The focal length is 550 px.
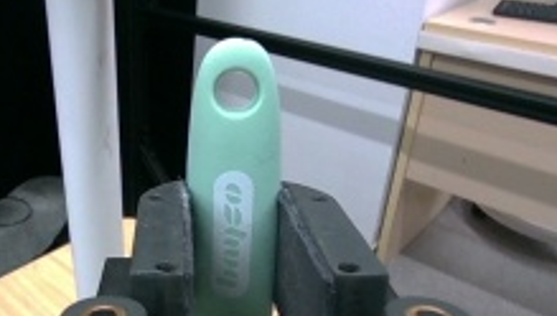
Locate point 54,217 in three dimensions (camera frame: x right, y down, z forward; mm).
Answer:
(-766, 203, 1797)

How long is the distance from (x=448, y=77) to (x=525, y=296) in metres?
0.918

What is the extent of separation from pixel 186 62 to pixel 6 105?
55.9 cm

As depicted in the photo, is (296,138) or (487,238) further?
(487,238)

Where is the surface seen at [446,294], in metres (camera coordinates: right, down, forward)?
(0.476, 0.396, 1.676)

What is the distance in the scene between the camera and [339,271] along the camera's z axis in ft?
0.250

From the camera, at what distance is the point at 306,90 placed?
5.327 ft

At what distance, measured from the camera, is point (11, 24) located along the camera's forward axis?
4.876ft

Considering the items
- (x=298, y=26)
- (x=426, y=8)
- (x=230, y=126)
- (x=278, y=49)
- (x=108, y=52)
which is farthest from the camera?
(x=298, y=26)

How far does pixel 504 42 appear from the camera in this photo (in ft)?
4.355

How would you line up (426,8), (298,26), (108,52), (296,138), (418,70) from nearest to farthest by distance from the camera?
(108,52) → (418,70) → (426,8) → (298,26) → (296,138)

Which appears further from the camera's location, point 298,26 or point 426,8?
point 298,26

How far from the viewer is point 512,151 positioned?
1.416 meters

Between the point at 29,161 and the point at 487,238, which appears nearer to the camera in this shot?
the point at 29,161

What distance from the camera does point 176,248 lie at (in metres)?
0.079

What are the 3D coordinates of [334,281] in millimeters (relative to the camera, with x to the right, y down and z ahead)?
(7, 17, 75)

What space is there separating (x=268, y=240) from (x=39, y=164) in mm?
1806

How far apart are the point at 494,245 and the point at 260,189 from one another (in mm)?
1981

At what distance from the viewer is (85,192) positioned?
174 mm

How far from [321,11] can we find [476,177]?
0.579 metres

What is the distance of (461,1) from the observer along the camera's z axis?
5.191ft

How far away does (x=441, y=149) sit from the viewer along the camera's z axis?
1.511m
